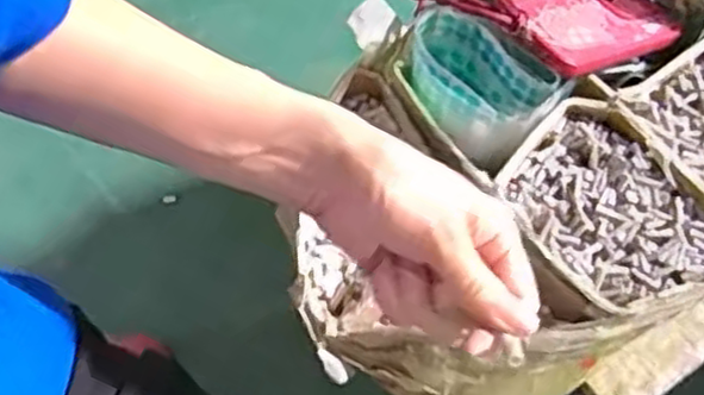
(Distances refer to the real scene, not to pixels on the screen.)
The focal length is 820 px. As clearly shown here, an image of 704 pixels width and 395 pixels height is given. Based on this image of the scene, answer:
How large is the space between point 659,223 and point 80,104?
16.61 inches

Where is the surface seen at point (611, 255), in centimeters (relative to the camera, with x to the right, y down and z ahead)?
(18.6, 4.1, 59.2)

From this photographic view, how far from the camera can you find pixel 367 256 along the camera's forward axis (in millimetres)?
385

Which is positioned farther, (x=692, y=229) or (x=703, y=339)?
(x=703, y=339)

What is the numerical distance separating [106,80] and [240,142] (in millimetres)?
66

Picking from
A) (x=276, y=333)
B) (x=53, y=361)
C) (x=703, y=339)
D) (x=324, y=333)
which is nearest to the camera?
(x=53, y=361)

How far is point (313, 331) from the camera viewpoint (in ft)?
1.93

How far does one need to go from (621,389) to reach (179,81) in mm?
453

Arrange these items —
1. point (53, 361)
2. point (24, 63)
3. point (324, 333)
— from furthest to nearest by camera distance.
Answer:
1. point (324, 333)
2. point (53, 361)
3. point (24, 63)

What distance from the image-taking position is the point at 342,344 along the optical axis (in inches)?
23.28

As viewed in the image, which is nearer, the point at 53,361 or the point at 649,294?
the point at 53,361

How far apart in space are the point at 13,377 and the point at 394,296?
0.18 m

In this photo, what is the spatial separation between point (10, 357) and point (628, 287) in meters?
0.41

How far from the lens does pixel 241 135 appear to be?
1.207ft

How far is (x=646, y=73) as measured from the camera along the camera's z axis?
0.65m

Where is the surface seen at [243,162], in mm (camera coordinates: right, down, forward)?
(-49, -16, 371)

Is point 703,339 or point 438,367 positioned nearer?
point 438,367

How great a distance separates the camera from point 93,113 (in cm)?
36.9

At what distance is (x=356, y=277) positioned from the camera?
0.63 metres

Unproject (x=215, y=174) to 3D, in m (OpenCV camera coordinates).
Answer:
(-0.064, -0.011, 0.385)

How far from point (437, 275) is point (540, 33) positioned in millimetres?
300

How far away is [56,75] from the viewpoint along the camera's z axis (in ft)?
1.18

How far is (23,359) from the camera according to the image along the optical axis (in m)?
0.39
